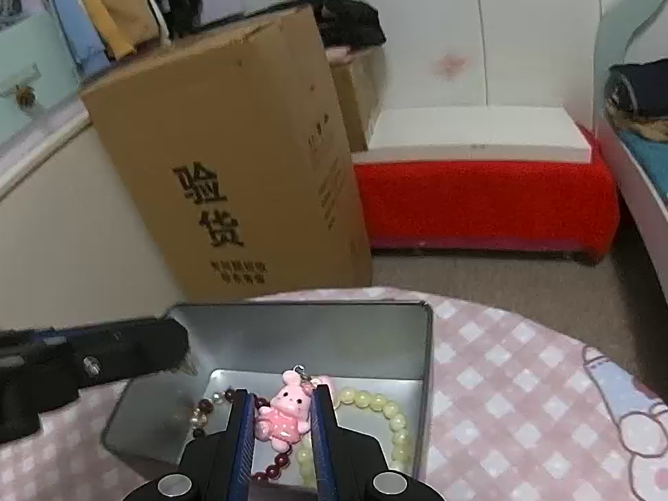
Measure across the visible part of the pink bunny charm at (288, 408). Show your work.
Physical size ≈ 2.4 cm
Endpoints: (272, 446), (303, 377)
Apparent size = √((303 − 272)² + (446 − 377)²) = 76 px
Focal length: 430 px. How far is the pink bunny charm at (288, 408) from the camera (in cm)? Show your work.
Depth = focal length × physical size / apparent size = 430 × 2.4 / 76 = 13.6 cm
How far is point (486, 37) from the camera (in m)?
1.02
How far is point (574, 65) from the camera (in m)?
0.95
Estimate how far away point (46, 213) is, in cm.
77.8
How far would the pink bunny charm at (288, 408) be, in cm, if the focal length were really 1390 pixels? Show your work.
Depth = focal length × physical size / apparent size = 1390 × 2.4 / 76 = 43.9 cm
